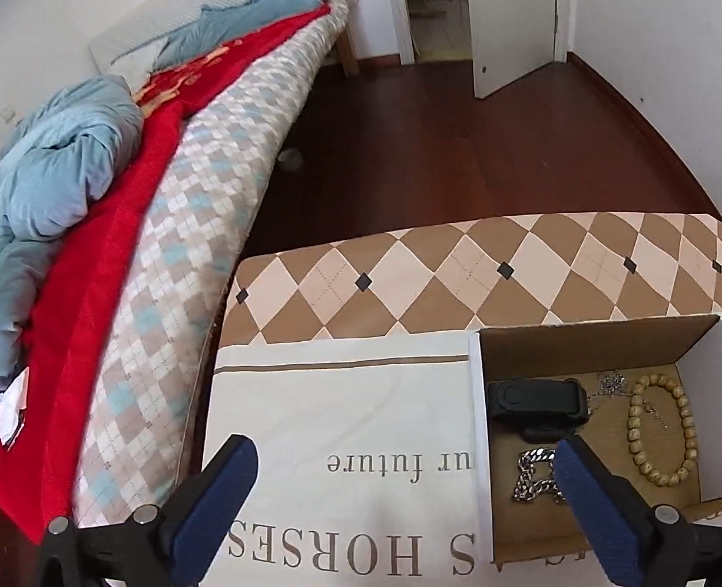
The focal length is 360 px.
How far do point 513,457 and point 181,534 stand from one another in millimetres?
206

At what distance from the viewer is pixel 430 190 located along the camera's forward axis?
1040 millimetres

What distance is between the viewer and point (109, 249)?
1.238 feet

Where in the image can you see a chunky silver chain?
(532, 471)

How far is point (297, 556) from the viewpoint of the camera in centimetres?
19.7

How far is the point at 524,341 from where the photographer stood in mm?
190

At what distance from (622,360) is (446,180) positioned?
0.94 m

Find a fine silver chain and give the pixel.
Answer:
[613,383]

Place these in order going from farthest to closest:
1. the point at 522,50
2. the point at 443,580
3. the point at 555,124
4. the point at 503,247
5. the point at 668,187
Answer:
the point at 522,50, the point at 555,124, the point at 668,187, the point at 503,247, the point at 443,580

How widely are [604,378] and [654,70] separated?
1425 mm

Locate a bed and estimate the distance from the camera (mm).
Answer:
(196,213), 440 mm

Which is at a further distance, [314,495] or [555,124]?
[555,124]

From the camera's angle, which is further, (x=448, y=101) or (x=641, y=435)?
(x=448, y=101)

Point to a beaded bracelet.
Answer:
(660, 430)

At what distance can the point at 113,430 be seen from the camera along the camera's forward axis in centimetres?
26.9

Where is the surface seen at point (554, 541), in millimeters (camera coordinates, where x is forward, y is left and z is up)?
(149, -108, -141)

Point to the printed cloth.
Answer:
[342,404]

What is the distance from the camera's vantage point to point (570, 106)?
1.22 metres

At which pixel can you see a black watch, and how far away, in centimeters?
[537,404], 17.1 centimeters

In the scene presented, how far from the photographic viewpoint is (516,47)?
4.203 ft

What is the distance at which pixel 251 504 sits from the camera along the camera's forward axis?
0.742ft

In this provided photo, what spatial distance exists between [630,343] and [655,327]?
0.071ft

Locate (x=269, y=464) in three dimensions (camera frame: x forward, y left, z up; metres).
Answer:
(0.241, 0.071, -0.124)
